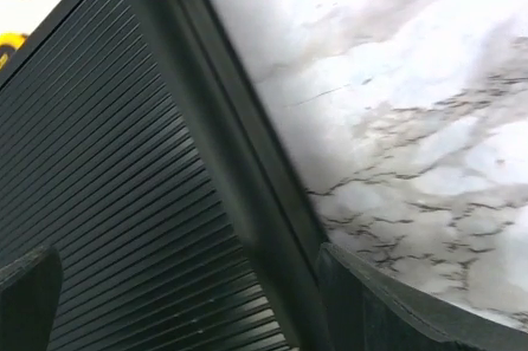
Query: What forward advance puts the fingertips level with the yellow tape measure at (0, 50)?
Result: around 207 mm
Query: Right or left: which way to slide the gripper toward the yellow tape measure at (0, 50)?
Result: left
